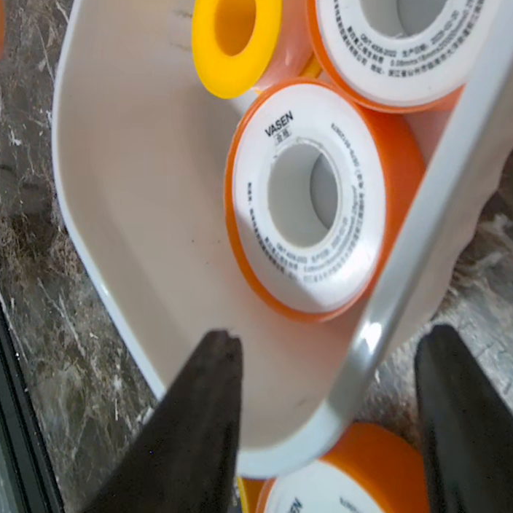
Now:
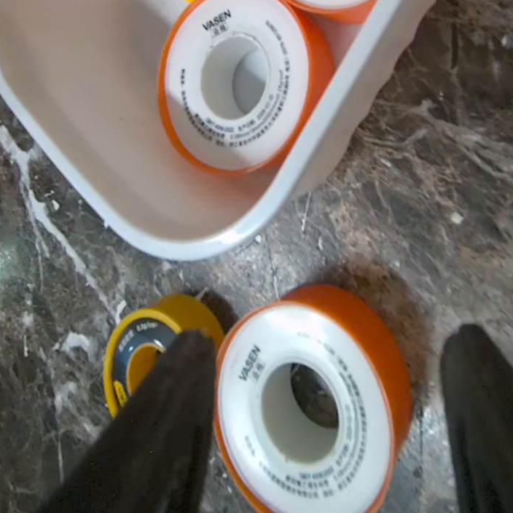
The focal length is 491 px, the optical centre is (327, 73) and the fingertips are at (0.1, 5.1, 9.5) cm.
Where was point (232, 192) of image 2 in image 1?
[306, 340]
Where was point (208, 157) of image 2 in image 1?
[281, 292]
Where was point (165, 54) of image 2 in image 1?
[230, 164]
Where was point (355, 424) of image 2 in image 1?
out of view
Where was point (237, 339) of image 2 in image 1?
[277, 488]
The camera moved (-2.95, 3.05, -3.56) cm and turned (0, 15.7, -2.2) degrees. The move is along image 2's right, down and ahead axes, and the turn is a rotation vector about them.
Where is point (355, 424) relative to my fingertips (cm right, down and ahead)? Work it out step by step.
Match in image 1: out of view, so can't triangulate
Depth by eye ≈ 16.5 cm
Right of the camera ≈ 0.9 cm
Down from the camera ≈ 11.0 cm
From the fingertips = (right, down, depth) - fingertips = (0.9, 11.0, 16.5) - (0.1, 5.1, 9.5) = (0.8, 5.9, 7.0) cm
If I closed now, would that point be between the fingertips? no
